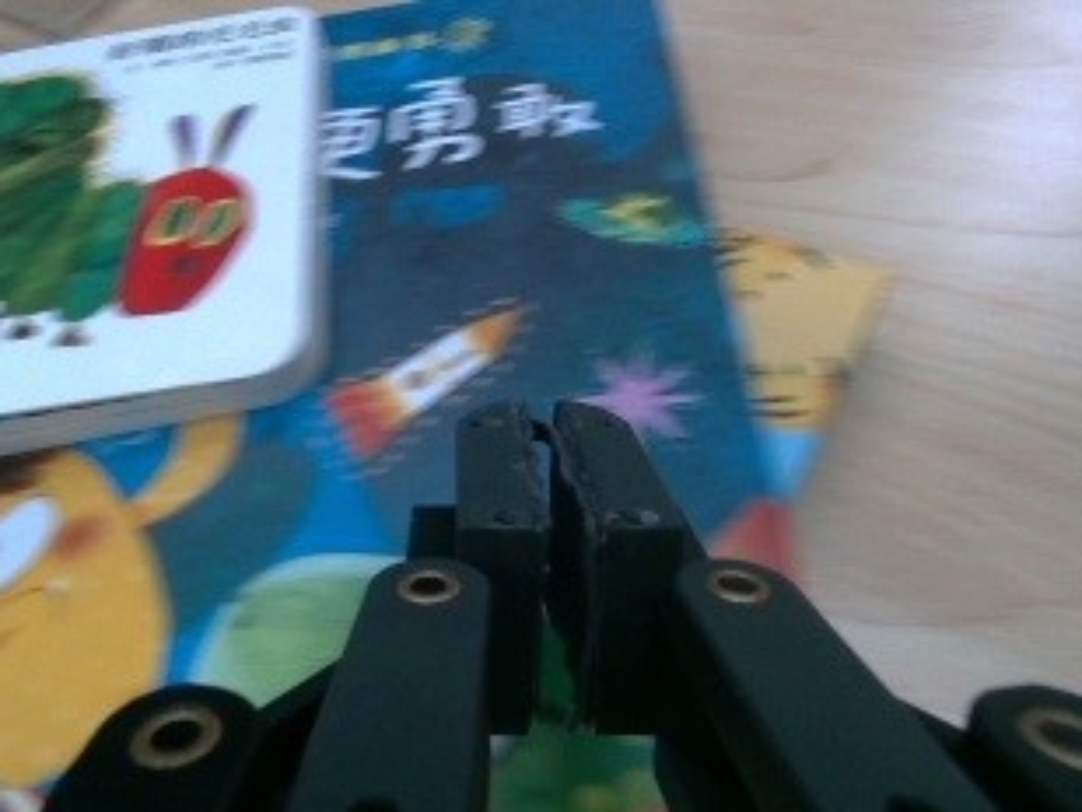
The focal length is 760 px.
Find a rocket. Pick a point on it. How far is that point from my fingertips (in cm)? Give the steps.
Where the fingertips would meet: at (534, 463), depth ≈ 11.2 cm
Rocket: at (376, 404), depth ≈ 14.5 cm
Ahead = object depth - fingertip depth = 14.5 - 11.2 = 3.3 cm
Right of the fingertips ≈ -2.8 cm
Down from the fingertips ≈ -0.9 cm
Distance = sqrt(ahead^2 + right^2 + down^2) = sqrt(3.3^2 + (-2.8)^2 + (-0.9)^2) = 4.4 cm
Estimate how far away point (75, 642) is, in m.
0.129
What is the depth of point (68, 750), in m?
0.119
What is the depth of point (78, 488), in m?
0.146
